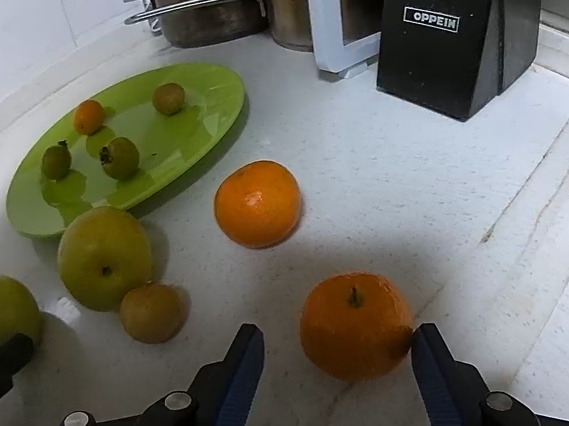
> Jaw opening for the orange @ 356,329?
3.8 cm
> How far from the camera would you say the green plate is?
19.7 cm
